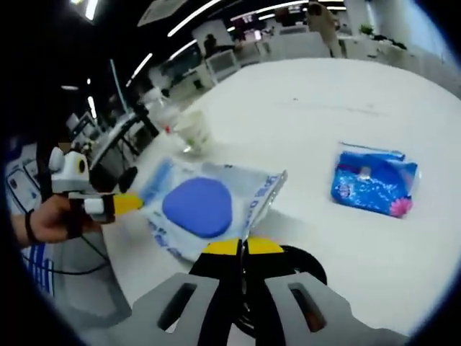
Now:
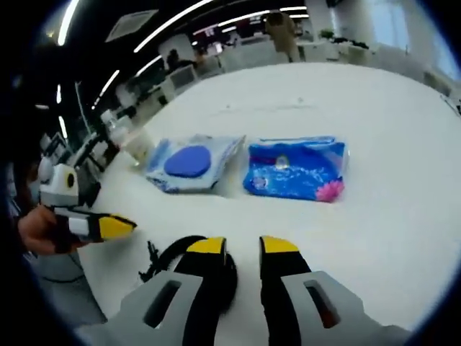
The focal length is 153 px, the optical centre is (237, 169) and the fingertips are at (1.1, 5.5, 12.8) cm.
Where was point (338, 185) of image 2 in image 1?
[408, 203]
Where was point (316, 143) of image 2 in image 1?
[392, 158]
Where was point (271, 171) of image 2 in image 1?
[355, 180]
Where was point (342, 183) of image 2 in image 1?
[411, 201]
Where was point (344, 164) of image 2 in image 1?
[415, 184]
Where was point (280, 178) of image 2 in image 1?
[363, 189]
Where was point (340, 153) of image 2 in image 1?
[412, 173]
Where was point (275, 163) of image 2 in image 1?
[359, 172]
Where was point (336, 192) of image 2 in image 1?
[406, 209]
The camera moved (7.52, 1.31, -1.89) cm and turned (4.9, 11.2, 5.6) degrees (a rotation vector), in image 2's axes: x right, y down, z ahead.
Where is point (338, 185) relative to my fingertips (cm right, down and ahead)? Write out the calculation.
Match in image 1: (408, 203)
Lens distortion: too large to triangulate
Estimated depth ≈ 14.2 cm
Right of the camera ≈ 11.2 cm
Down from the camera ≈ 1.8 cm
Offset = (right, down, depth) − fingertips = (11.2, 1.8, 14.2) − (1.1, 5.5, 12.8) = (10.1, -3.7, 1.4) cm
If I closed now, would that point be between the fingertips? no
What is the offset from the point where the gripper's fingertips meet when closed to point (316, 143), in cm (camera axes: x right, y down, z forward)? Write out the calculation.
Match in image 1: (392, 158)
Lens distortion: too large to triangulate
Estimated depth ≈ 18.0 cm
Right of the camera ≈ 10.4 cm
Down from the camera ≈ -3.3 cm
Offset = (right, down, depth) − fingertips = (10.4, -3.3, 18.0) − (1.1, 5.5, 12.8) = (9.3, -8.8, 5.2) cm
If I closed now, would that point be between the fingertips? no
